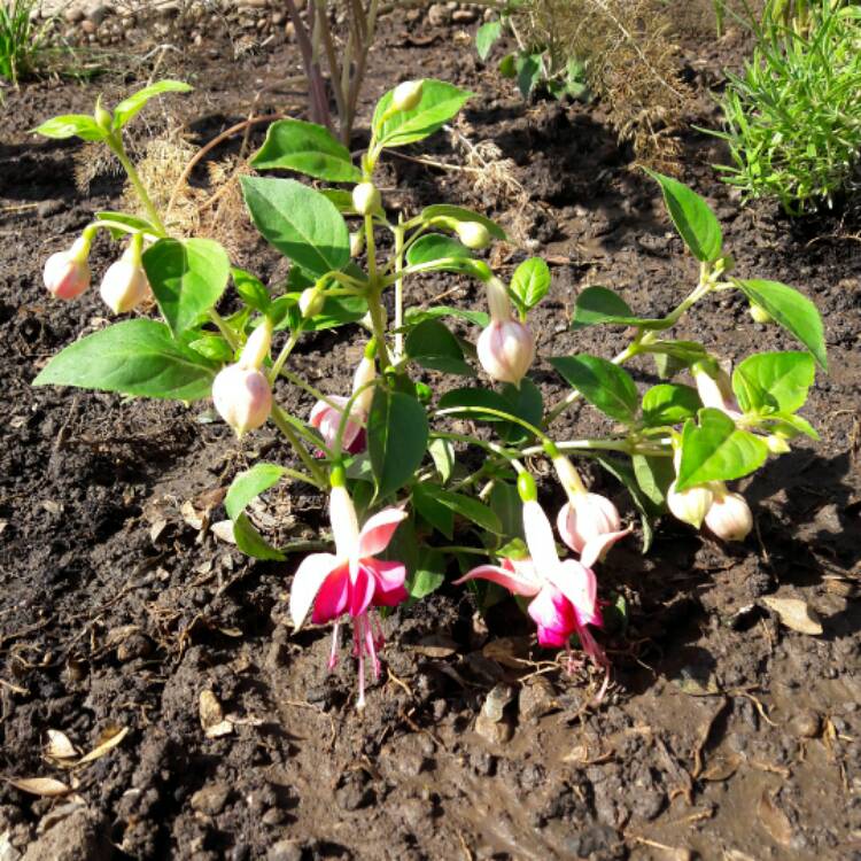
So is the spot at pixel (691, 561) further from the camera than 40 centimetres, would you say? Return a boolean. True
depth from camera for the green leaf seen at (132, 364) Around 47.0 centimetres
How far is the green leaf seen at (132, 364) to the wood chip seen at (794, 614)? Around 26.1 centimetres
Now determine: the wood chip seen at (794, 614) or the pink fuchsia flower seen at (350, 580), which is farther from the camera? The wood chip
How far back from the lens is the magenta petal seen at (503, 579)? Around 47.4 centimetres
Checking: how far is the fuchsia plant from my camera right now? Around 51.6 centimetres
